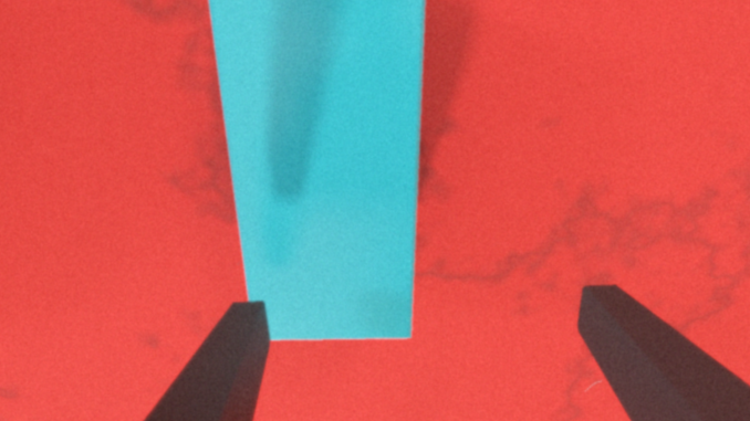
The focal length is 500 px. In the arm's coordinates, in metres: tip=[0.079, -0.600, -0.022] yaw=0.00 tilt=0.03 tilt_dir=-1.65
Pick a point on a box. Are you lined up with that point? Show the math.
Box: pixel (324, 153)
Going straight down, the gripper lands at: (402, 201)
Error right in the picture ≈ -0.019 m
Error up in the picture ≈ 0.031 m
Picture right, in the arm's axes = (cos(yaw), sin(yaw)) = (cos(0.00), sin(0.00)) = (1.000, 0.000)
Picture up, in the arm's axes = (-sin(yaw), cos(yaw)) = (0.000, 1.000)
Move = error right * picture right + error up * picture up = -0.019 * (1.000, 0.000) + 0.031 * (0.000, 1.000) = (-0.019, 0.031) m
Target = tip + move = (0.079, -0.600) + (-0.019, 0.031) = (0.060, -0.569) m
Distance to move = sqrt((-0.019)^2 + 0.031^2) = 0.036 m
Lined up (within 0.02 m)? 0.036 >= 0.02, so no
